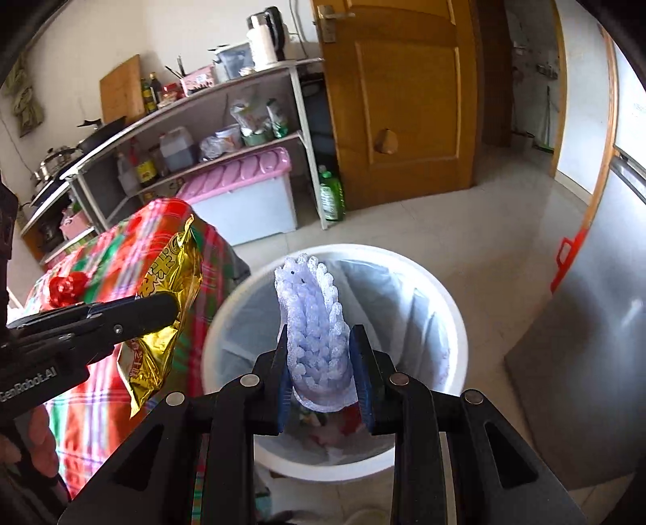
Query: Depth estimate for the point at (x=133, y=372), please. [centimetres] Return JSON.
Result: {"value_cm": 9.9}
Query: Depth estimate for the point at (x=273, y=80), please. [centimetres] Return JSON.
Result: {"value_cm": 95.1}
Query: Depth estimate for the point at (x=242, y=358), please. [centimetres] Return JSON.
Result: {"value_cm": 25.2}
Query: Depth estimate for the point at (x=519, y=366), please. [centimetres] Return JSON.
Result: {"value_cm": 46.0}
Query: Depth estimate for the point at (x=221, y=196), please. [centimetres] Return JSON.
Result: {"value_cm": 92.1}
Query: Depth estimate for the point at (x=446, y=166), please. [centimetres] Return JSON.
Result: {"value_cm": 109.7}
